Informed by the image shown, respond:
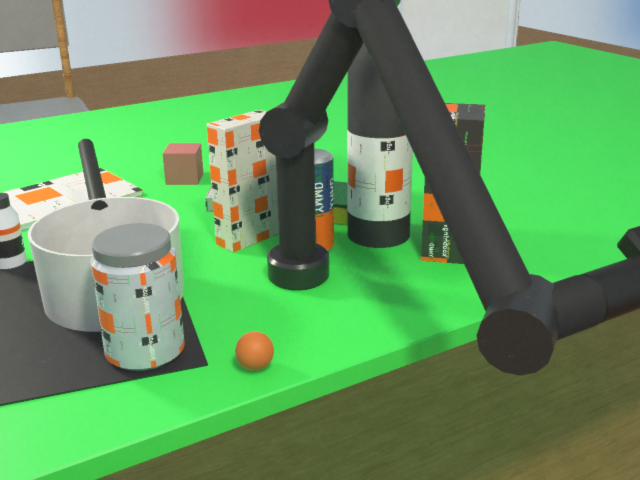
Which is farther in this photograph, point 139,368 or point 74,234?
point 74,234

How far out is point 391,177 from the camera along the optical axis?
1028 mm

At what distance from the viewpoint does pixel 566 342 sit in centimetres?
209.9

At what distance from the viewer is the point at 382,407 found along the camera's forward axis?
1.855m

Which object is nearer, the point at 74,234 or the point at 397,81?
the point at 397,81

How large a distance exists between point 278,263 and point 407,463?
0.882m

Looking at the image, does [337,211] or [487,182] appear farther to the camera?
[487,182]

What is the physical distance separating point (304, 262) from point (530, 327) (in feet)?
1.305

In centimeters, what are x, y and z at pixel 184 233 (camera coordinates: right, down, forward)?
(-19.3, -0.9, 112.2)

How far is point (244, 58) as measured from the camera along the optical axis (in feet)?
17.836

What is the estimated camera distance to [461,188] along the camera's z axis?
2.216ft

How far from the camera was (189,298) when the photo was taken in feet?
3.112

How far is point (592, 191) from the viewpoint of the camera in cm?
124.6

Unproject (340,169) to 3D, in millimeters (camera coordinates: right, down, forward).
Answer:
(35, -122, 1356)

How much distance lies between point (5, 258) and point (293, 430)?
93.5 cm

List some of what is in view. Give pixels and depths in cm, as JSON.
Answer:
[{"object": "block", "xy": [183, 163], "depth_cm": 128.4}, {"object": "bottle", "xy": [375, 162], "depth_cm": 101.8}]

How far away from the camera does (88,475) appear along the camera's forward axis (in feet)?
2.285

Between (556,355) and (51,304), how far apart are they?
1495 mm
